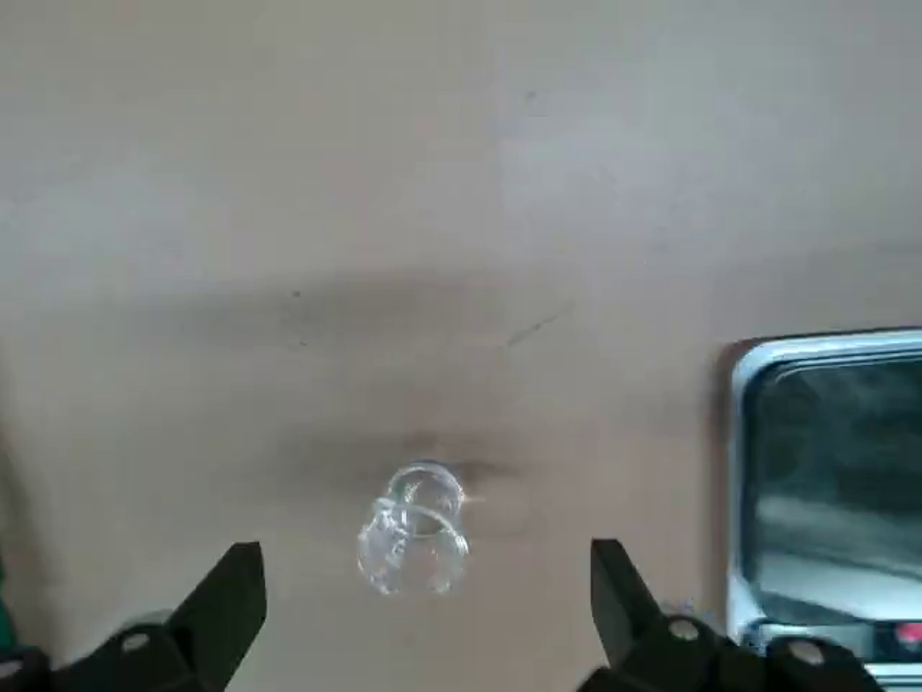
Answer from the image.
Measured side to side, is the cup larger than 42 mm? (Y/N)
Y.
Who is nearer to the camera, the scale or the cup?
The scale.
